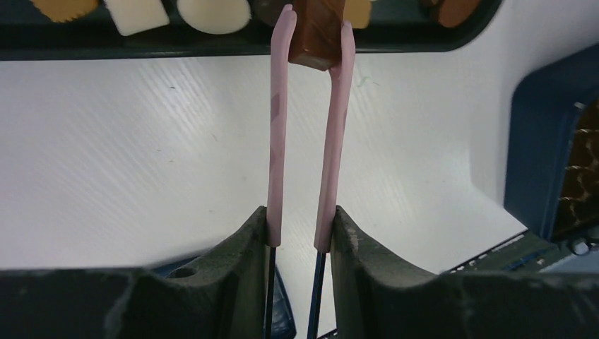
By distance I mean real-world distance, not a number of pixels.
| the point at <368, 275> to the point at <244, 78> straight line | 182 mm |
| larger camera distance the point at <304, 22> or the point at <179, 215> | the point at <179, 215> |
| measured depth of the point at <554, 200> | 286 mm |
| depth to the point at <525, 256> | 440 mm |
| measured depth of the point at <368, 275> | 67 mm |
